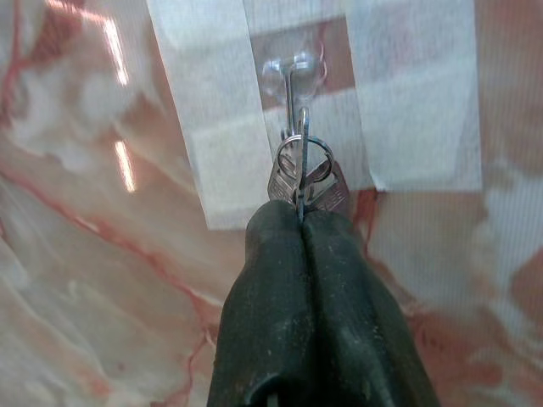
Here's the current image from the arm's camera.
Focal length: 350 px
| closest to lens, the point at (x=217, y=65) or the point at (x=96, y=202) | the point at (x=217, y=65) |
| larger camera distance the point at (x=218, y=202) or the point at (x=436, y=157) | the point at (x=218, y=202) |
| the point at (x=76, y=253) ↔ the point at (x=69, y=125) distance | 0.068 meters |
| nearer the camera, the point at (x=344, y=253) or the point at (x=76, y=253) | the point at (x=344, y=253) |
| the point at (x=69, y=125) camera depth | 0.143 meters |
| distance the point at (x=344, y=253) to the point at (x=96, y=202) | 0.128 meters |
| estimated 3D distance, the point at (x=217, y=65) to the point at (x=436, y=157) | 0.077 meters |
